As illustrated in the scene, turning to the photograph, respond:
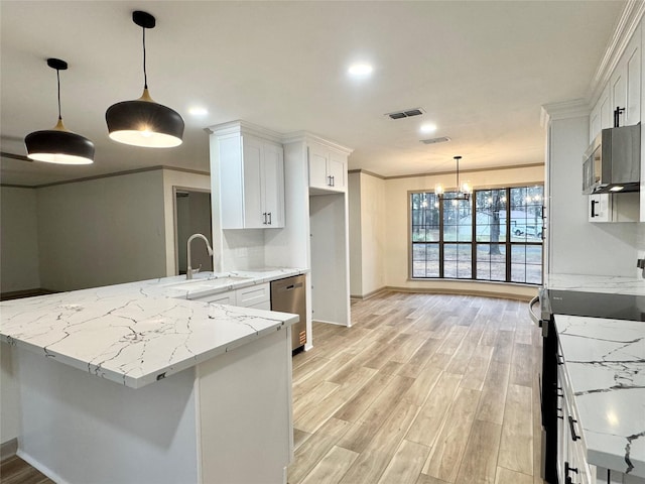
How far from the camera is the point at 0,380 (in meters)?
2.10

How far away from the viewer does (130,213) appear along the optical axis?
21.7ft

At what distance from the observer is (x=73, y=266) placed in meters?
7.74

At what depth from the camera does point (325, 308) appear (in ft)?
17.3

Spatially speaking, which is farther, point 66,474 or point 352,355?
point 352,355

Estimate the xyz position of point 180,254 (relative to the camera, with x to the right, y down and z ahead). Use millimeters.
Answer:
(-3515, 313, 8586)

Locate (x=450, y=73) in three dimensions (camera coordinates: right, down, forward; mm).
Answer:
(948, -1245, 2551)

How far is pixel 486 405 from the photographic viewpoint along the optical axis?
2.78 meters

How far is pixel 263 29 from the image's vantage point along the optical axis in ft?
6.41

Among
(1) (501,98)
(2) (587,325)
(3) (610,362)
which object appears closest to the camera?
(3) (610,362)

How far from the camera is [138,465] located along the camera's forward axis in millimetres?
1560

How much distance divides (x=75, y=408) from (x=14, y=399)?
72 centimetres

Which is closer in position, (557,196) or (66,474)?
(66,474)

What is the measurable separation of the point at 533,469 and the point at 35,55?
395 centimetres

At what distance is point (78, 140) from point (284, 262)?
2.55 m

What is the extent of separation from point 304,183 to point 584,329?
314 cm

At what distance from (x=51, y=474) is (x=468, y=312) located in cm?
542

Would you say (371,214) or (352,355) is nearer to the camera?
(352,355)

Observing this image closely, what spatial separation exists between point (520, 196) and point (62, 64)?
22.6ft

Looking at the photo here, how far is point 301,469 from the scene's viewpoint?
6.79 ft

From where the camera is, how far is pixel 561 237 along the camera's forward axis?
327cm

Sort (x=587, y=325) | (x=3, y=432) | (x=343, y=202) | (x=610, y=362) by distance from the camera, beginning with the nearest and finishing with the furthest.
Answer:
(x=610, y=362), (x=587, y=325), (x=3, y=432), (x=343, y=202)

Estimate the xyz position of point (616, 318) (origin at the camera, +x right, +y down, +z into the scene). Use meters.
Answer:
(1.53, 0.40, 1.80)
